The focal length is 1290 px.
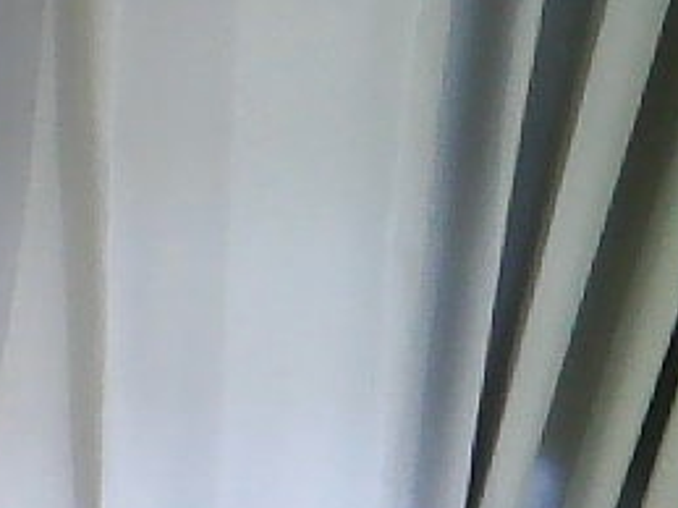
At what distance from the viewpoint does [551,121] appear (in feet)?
3.43

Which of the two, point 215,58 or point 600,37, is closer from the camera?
point 215,58

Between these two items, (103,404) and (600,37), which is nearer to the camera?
(103,404)

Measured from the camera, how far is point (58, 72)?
861 mm

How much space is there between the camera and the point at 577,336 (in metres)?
1.18

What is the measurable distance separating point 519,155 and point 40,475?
1.469ft

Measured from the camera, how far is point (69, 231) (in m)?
0.89

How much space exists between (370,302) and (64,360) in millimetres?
227

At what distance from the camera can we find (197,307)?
0.93m

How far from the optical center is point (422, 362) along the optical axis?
1.09 metres

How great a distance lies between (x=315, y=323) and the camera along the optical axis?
0.95 m

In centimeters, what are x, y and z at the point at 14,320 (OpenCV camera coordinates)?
(-23.8, 4.9, 93.4)

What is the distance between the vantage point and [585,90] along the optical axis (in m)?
1.00

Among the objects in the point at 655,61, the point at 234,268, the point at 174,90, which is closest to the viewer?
the point at 174,90

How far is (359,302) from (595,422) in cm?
32.5

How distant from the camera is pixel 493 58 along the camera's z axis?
0.99 m

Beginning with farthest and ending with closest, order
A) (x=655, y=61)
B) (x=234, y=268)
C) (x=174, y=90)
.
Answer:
(x=655, y=61) → (x=234, y=268) → (x=174, y=90)

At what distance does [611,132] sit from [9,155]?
45.7cm

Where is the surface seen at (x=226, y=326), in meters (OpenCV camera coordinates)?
(-0.081, 0.053, 0.943)

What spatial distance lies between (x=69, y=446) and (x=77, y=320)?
106 millimetres

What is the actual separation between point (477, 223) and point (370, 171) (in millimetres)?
159

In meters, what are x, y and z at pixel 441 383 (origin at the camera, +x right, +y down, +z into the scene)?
(0.085, 0.109, 1.100)

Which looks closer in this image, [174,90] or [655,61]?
[174,90]
